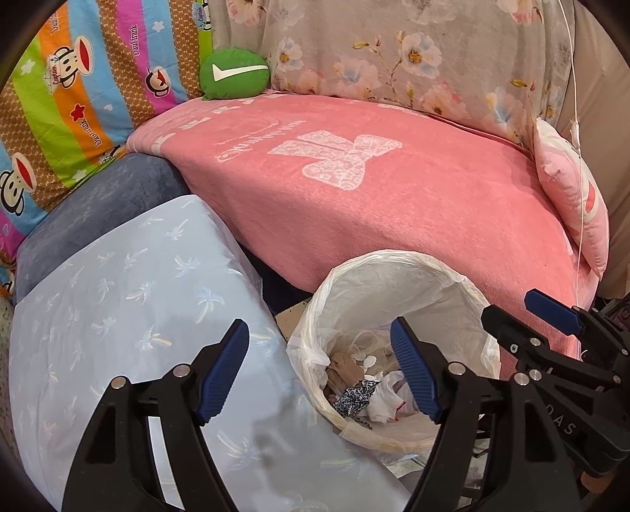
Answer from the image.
<question>am i right that pixel <161, 136> is further from camera than pixel <272, 435>
a) No
b) Yes</question>
<answer>b</answer>
<question>What distance is pixel <364, 207> from the camera at?
a) 34.7 centimeters
b) 154.7 centimeters
c) 73.2 centimeters
d) 326.9 centimeters</question>
<answer>a</answer>
<question>closer one? pixel <237, 189> / pixel <338, 383>
a) pixel <237, 189>
b) pixel <338, 383></question>
<answer>b</answer>
<question>Does pixel <430, 87> lie farther from the camera than pixel <239, 284>?
a) No
b) Yes</question>
<answer>b</answer>
<question>What distance separates pixel <239, 284> from pixel <161, 136>?
a) 110.0 centimeters
b) 69.6 centimeters</question>
<answer>b</answer>
